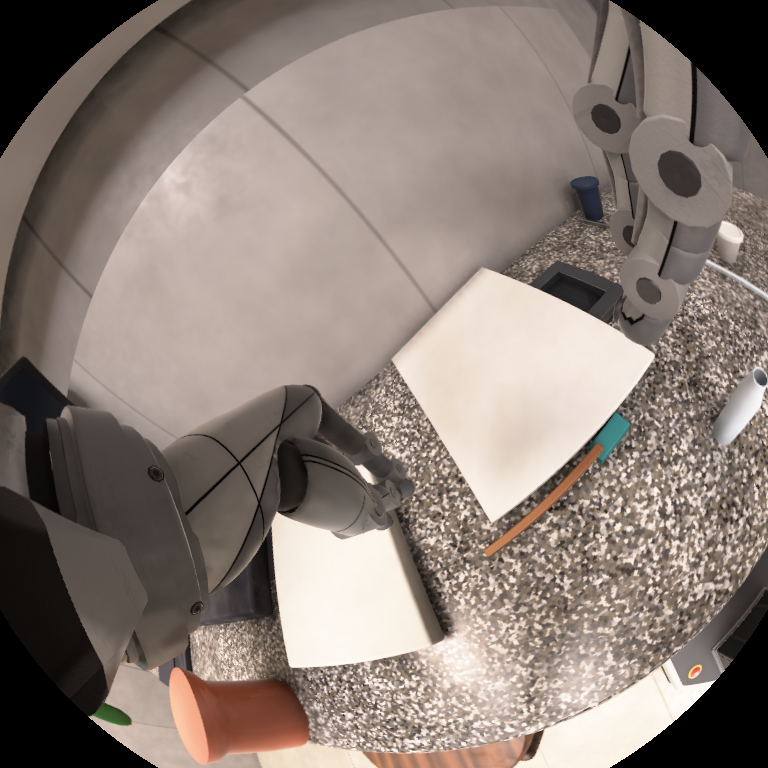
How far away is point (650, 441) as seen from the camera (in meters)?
0.175

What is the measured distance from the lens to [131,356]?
13.88 inches

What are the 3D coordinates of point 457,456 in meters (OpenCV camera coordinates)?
(0.091, 0.090, 0.317)

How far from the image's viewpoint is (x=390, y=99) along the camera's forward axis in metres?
0.251

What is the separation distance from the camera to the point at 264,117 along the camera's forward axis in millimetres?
225

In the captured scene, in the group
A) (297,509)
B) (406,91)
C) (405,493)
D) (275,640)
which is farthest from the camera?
(275,640)

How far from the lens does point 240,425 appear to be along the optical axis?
0.072 metres

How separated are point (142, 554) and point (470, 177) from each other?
21.66 inches

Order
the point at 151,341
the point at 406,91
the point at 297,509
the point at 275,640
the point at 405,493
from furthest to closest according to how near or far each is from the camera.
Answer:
1. the point at 151,341
2. the point at 275,640
3. the point at 406,91
4. the point at 405,493
5. the point at 297,509

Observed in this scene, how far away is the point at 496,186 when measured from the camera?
37.6 cm

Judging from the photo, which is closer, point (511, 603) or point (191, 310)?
point (511, 603)

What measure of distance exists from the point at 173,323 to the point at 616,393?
0.636 m

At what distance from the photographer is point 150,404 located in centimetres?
41.6

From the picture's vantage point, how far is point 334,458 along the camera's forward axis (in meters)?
0.092

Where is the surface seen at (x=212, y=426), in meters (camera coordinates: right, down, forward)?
(-0.051, 0.013, 0.067)

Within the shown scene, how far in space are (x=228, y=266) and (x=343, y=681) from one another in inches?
24.72

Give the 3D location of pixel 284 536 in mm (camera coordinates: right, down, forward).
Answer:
(-166, 255, 377)

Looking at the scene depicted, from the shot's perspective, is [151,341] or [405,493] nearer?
[405,493]

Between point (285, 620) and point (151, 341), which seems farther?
point (151, 341)

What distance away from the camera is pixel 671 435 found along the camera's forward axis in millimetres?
159

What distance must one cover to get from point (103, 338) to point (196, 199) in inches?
12.76

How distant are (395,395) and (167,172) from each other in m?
0.551

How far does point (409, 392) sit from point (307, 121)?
1.566 ft
